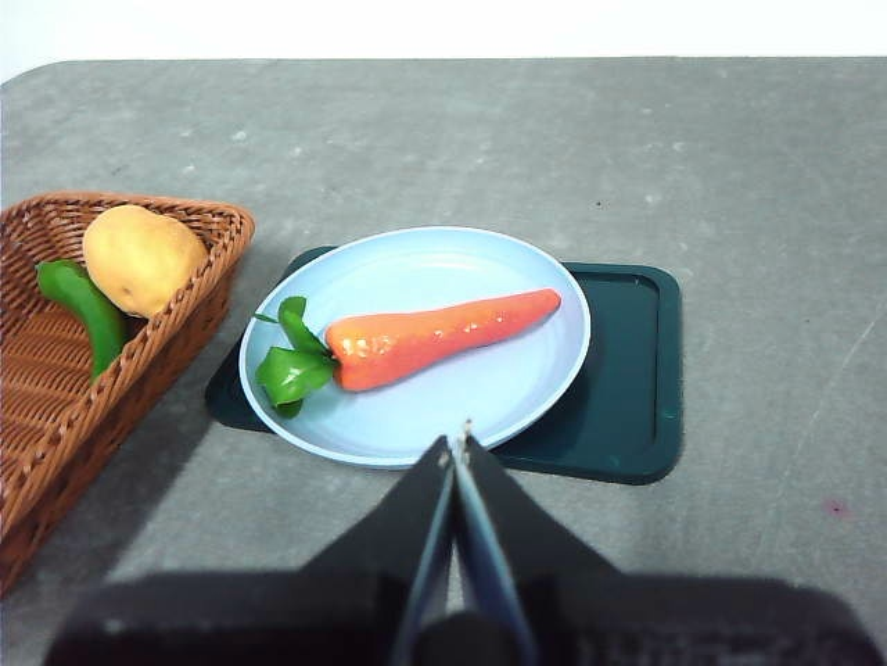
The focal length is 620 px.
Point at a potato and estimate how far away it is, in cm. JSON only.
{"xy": [140, 258], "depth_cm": 37.2}
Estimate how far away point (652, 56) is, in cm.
67.1
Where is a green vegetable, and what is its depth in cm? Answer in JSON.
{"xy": [86, 318], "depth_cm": 37.8}
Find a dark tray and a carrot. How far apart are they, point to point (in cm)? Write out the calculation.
Dark tray: at (632, 375), depth ≈ 35.0 cm
Carrot: at (430, 335), depth ≈ 34.3 cm
Gap in the image plane ≈ 11.5 cm
Depth gap = 35.0 - 34.3 = 0.7 cm
Total distance = √(gap in the image plane² + depth gap²) = √(11.5² + 0.7²) = 11.5 cm
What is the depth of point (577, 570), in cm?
7.9
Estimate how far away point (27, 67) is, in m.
0.874
